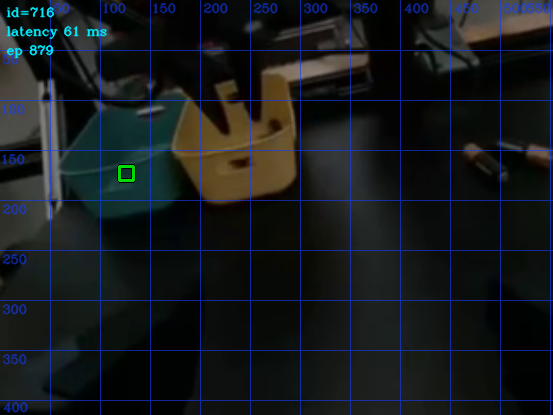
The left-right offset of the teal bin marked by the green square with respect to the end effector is 0.159 metres to the left.
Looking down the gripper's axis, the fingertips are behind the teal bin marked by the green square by 0.318 metres.
